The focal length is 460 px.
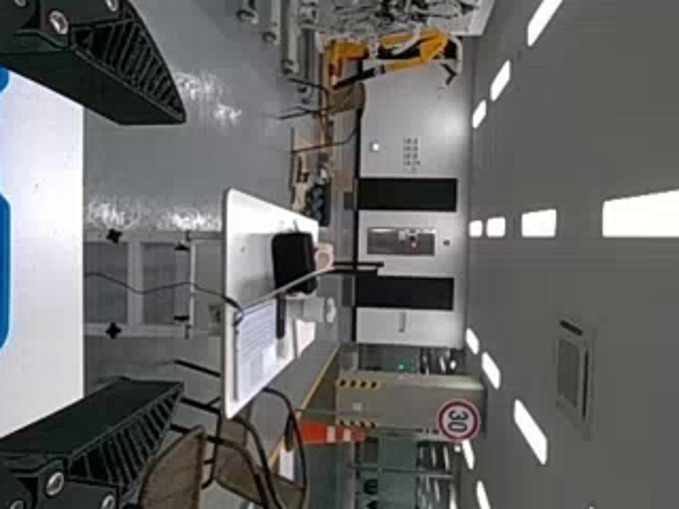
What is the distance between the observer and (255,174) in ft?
11.876

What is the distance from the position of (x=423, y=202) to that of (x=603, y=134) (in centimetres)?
505.4

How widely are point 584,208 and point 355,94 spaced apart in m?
2.286

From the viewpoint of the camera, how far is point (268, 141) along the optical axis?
3.910 m

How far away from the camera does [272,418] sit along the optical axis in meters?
4.476

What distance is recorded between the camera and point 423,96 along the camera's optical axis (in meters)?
8.352

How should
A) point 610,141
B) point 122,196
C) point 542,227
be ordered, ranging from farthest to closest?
point 542,227, point 610,141, point 122,196

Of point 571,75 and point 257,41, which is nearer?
point 257,41

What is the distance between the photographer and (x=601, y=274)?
3486 mm

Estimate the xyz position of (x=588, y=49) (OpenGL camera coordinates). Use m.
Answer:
(2.127, 1.750, -3.816)

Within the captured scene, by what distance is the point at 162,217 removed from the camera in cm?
234.7

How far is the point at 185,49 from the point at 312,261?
5.458 feet

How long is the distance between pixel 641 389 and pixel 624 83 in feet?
6.976

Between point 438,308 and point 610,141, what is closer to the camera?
point 610,141

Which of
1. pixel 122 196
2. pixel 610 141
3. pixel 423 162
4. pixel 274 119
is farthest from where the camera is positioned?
pixel 423 162

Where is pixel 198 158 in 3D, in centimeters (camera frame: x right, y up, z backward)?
(-82.7, 56.9, -272.2)

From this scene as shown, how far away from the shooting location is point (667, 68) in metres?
2.691

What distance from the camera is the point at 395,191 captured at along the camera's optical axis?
858.1 cm

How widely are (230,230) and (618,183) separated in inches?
123.65

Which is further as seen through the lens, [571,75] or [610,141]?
[571,75]

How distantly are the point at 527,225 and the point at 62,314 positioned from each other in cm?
557.2

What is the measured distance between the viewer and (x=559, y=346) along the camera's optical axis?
4.348 metres

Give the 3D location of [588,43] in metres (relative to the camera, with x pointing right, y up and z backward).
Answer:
(2.129, 1.807, -3.819)
